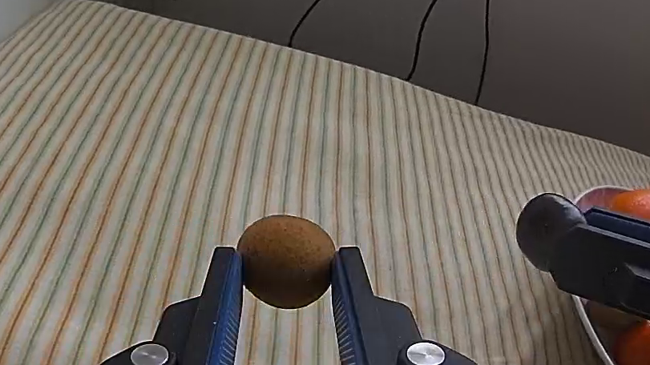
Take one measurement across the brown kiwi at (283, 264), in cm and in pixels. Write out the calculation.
True size ≈ 2.4 cm
Edge pixels: (276, 307), (292, 215)
Apparent size = √((292 - 276)² + (307 - 215)²) = 93 px
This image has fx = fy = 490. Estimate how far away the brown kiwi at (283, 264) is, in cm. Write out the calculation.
Distance from the camera = focal length × true size / apparent size = 490 × 2.4 / 93 = 12.6 cm
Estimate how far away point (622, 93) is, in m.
0.516
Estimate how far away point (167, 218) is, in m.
0.222
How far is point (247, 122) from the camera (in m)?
0.287
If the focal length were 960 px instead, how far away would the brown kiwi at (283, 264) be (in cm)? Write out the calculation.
Distance from the camera = focal length × true size / apparent size = 960 × 2.4 / 93 = 24.8 cm
